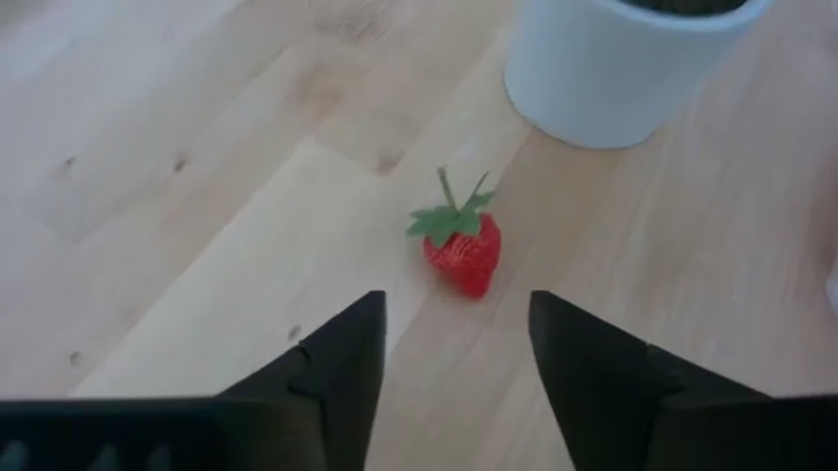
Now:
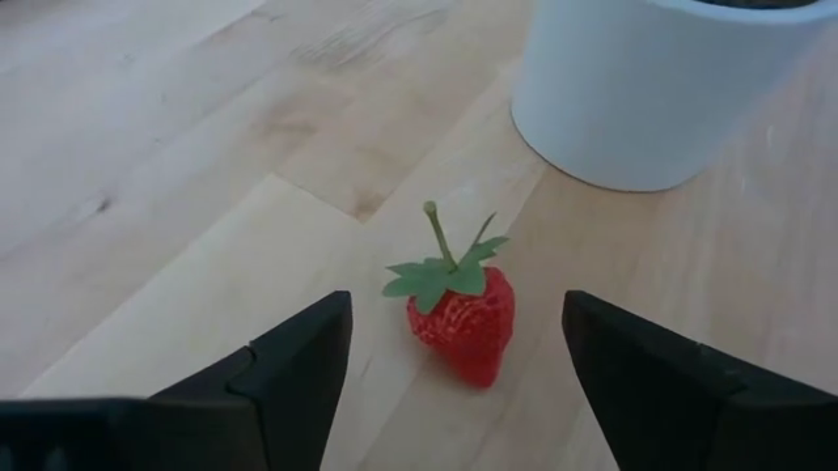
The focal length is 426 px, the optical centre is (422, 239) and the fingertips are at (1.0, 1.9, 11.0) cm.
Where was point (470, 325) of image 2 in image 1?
[469, 255]
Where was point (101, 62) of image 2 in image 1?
[146, 34]
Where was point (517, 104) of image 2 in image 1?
[509, 72]
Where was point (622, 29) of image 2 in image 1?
[590, 28]
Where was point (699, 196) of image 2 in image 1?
[652, 154]
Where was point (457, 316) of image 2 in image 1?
[460, 250]
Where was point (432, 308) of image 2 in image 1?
[443, 244]
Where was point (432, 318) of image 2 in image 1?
[443, 251]
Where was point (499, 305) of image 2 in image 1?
[490, 242]
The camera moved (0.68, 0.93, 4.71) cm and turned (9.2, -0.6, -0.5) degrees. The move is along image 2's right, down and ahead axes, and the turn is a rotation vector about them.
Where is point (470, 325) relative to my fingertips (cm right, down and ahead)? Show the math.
In image 1: (469, 255)
Lens distortion: small
With the camera's turn undone = (469, 255) rotated by (-9.2, 0.6, 0.5) degrees = (474, 325)
Shift in x = 474 - 470 = 4 px, too small to triangulate
Estimated depth ~ 11.5 cm
Right of the camera = (x - centre x) * depth / focal length = (470 - 422) * 11.5 / 426 = 1.3 cm
Down from the camera = (y - centre y) * depth / focal length = (325 - 239) * 11.5 / 426 = 2.3 cm
From the fingertips = (right, down, depth) - fingertips = (1.3, 2.3, 11.5) - (1.0, 1.9, 11.0) = (0.3, 0.4, 0.5) cm
Between the fingers? yes
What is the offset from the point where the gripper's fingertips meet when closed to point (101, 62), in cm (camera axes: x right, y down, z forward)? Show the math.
In image 1: (146, 34)
Lens distortion: small
With the camera's turn undone = (146, 34) rotated by (-9.2, 0.6, 0.5) degrees = (170, 112)
Shift in x = 170 - 101 = 69 px
Pixels from centre = 170 - 422 = -252 px
Depth = (focal length * move right - pixels from centre * move ahead) / shift = (426 * 0.68 - (-252) * 4.71) / 69 = (289.68 - (-1186.92)) / 69 = 1476.6 / 69 = 21.4 cm
Right of the camera ~ -16.4 cm
Down from the camera ~ -9.1 cm
From the fingertips = (right, down, depth) - fingertips = (-16.4, -9.1, 21.4) - (1.0, 1.9, 11.0) = (-17.4, -11.0, 10.4) cm
Between the fingers? no
